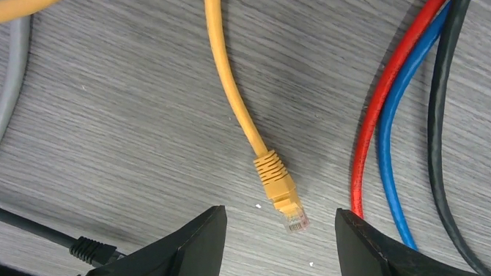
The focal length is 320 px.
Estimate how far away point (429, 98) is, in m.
0.146
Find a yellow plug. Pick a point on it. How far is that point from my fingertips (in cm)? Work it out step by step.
Where the fingertips would meet: pixel (278, 213), depth ~ 14.9 cm
Yellow plug: pixel (279, 186), depth ~ 15.4 cm
Ahead = object depth - fingertip depth = 15.4 - 14.9 = 0.5 cm
Right of the fingertips ~ 0.1 cm
Down from the fingertips ~ -1.2 cm
Total distance = sqrt(ahead**2 + right**2 + down**2) = sqrt(0.5**2 + 0.1**2 + (-1.2)**2) = 1.3 cm
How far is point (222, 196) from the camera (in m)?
0.178
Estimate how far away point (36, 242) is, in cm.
20.1
